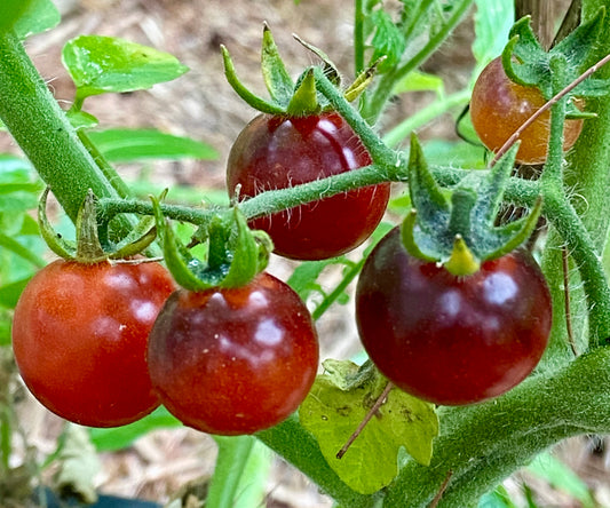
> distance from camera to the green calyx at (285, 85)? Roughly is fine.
~21 centimeters
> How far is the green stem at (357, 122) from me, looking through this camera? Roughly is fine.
~18 centimeters
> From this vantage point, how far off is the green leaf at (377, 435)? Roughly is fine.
~22 centimeters
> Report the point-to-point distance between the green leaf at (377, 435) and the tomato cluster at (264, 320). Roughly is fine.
~5 centimeters
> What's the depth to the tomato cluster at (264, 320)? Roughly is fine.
~17 centimeters
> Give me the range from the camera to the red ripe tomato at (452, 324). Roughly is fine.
~17 centimeters
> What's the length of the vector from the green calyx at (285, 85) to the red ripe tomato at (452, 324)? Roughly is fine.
~6 centimeters
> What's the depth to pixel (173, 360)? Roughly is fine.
~17 centimeters
